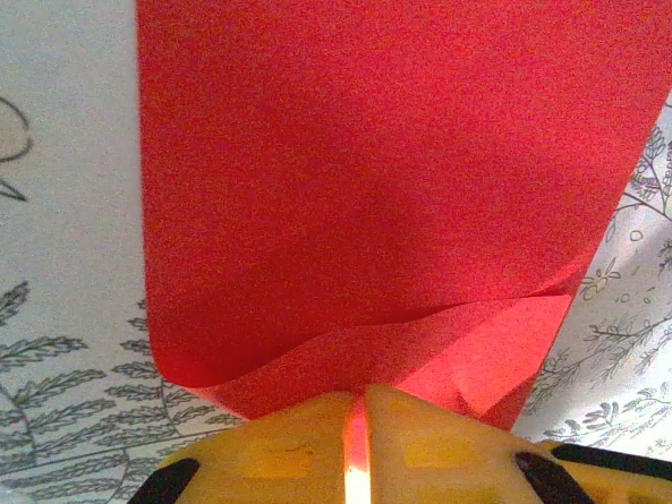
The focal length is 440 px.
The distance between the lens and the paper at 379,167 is 6.9 cm.
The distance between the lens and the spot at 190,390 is 7.3 cm.
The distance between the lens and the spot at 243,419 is 8.2 cm.
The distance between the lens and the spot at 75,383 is 6.4 cm.
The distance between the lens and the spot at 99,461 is 7.2 cm.
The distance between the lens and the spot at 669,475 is 10.1 cm.
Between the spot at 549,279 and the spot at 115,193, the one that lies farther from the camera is the spot at 549,279.
